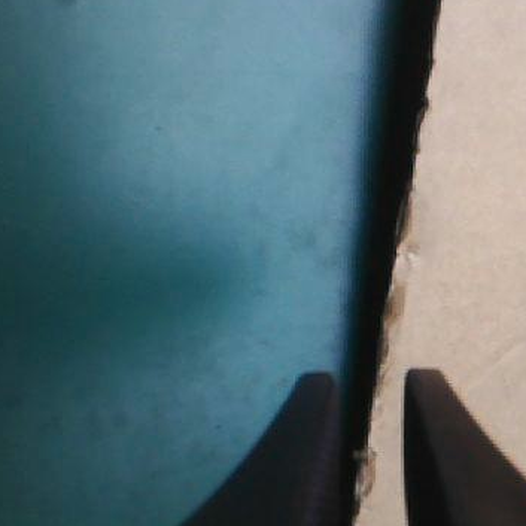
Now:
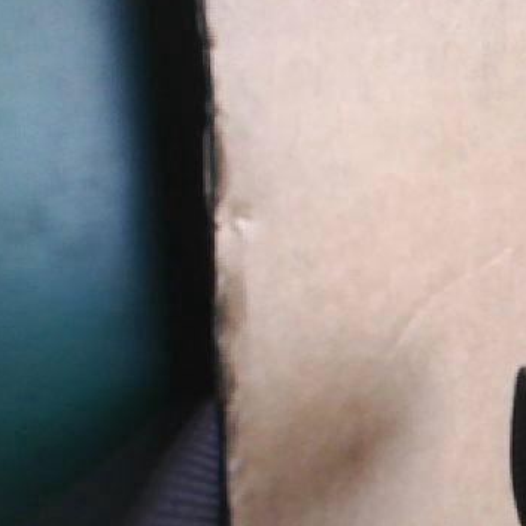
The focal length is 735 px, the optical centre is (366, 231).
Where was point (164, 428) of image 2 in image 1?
on the gripper
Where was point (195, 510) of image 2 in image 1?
on the gripper
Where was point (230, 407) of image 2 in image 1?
[371, 391]
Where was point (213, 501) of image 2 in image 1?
on the gripper
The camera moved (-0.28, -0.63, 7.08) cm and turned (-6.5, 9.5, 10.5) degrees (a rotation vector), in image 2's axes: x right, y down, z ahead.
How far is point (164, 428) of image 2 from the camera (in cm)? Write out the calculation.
In image 1: it moves with the camera, so can't triangulate
Estimated depth ≈ 9.6 cm
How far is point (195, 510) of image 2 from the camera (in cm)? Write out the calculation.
In image 1: it moves with the camera, so can't triangulate
Estimated depth ≈ 9.6 cm
